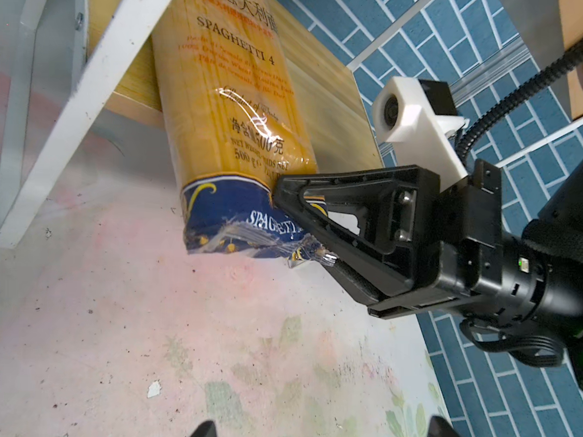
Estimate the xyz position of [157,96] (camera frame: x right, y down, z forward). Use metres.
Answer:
(-0.065, -0.056, 0.176)

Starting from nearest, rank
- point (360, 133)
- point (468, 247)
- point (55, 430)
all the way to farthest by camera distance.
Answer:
point (468, 247) → point (55, 430) → point (360, 133)

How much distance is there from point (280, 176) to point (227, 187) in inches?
1.10

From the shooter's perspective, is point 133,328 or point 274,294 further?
point 274,294

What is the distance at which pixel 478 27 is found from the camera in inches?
23.48

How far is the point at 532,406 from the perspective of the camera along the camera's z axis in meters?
0.543

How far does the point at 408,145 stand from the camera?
207 mm

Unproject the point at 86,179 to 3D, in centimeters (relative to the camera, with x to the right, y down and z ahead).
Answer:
(-17.6, -3.0, 30.9)

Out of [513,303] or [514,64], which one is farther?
[514,64]

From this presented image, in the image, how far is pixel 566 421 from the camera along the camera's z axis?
505mm

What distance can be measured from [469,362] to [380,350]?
0.257 metres

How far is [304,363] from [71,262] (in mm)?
256

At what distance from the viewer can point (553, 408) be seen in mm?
521

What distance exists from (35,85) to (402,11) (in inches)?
19.68

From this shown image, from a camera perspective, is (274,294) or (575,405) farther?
(575,405)

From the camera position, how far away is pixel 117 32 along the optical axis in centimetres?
13.3

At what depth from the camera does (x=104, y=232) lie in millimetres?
299

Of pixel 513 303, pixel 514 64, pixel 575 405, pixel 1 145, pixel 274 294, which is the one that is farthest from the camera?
pixel 514 64

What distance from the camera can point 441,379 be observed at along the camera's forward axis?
2.160 feet

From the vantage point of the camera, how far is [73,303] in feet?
0.852

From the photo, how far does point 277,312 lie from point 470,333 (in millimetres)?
258

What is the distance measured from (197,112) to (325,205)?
71 mm

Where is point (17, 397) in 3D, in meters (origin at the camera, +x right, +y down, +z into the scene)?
(-0.169, 0.105, 0.216)
